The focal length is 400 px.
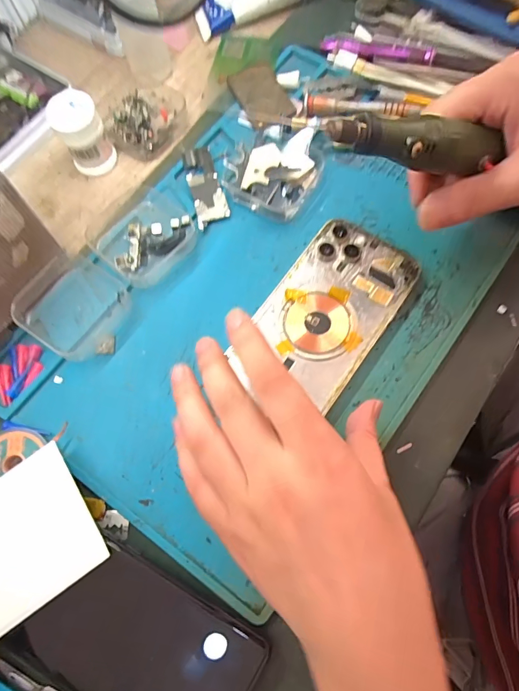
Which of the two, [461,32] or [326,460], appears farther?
[461,32]

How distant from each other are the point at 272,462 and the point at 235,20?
40.2cm

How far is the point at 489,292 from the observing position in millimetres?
282

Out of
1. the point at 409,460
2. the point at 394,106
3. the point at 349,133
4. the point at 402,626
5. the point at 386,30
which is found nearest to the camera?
the point at 402,626

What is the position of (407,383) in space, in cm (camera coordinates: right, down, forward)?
(9.8, 2.7, 25.8)

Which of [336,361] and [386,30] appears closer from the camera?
[336,361]

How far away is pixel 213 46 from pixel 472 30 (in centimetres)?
21.9

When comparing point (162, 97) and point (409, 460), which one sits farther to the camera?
point (162, 97)

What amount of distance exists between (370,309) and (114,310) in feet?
0.582

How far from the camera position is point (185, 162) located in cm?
34.1

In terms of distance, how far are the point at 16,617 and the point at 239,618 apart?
0.385ft

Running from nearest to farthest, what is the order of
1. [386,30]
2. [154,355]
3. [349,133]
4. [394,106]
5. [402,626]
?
1. [402,626]
2. [349,133]
3. [154,355]
4. [394,106]
5. [386,30]

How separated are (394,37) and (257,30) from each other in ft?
0.396

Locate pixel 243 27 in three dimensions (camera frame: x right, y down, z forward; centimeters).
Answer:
(-1.2, -27.4, 40.3)

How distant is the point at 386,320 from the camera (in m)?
0.272

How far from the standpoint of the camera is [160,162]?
0.353 metres

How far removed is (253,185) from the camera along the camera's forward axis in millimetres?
315

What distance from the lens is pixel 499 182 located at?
0.225 m

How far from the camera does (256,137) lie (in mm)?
335

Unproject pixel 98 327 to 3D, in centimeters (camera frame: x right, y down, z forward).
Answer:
(-11.1, -0.9, 28.9)

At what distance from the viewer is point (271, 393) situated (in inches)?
7.14

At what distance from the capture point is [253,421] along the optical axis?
18.5 cm

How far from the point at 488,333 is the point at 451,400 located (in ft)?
0.185
